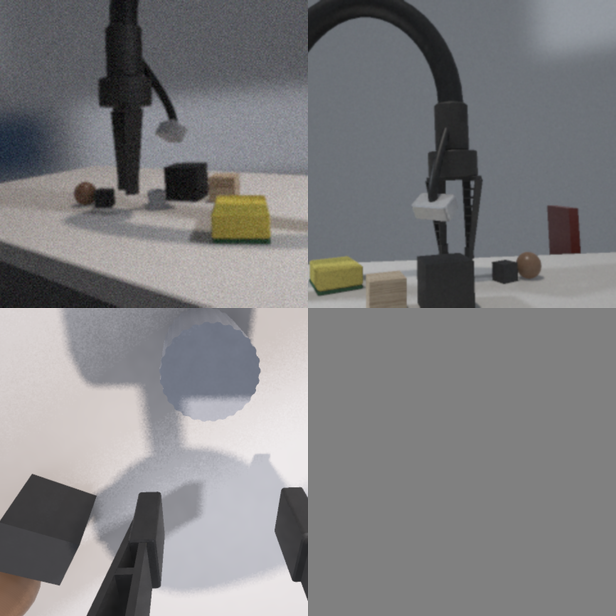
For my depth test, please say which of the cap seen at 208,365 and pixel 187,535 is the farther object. Pixel 187,535
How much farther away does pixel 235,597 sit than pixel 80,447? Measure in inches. 2.2 inches
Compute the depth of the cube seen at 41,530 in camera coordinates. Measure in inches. 4.6 inches
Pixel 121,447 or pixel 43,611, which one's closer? Pixel 121,447
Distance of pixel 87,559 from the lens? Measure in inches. 6.6 inches
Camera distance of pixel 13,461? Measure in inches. 5.2 inches
